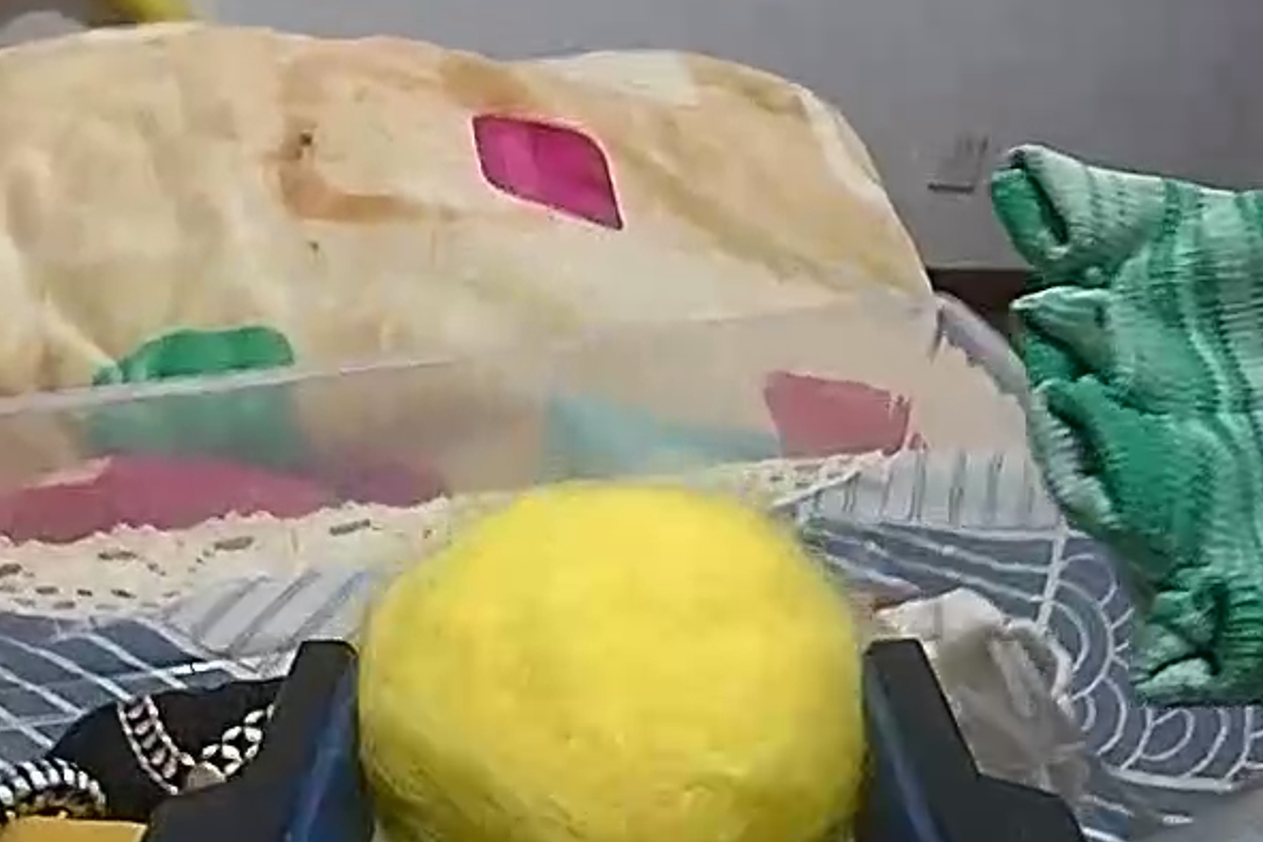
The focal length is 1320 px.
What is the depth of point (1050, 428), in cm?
14.1
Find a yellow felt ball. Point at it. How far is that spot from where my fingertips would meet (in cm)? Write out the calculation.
Where the fingertips would meet: at (615, 689), depth: about 13.1 cm
Yellow felt ball: at (610, 697), depth: about 10.4 cm
Forward = object depth - fingertip depth = 10.4 - 13.1 = -2.7 cm
Right of the fingertips: about 0.0 cm
Down from the fingertips: about -0.6 cm
Distance = sqrt(forward^2 + right^2 + down^2) = sqrt((-2.7)^2 + 0.0^2 + (-0.6)^2) = 2.8 cm
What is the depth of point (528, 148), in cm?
76.2
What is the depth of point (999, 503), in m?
0.30
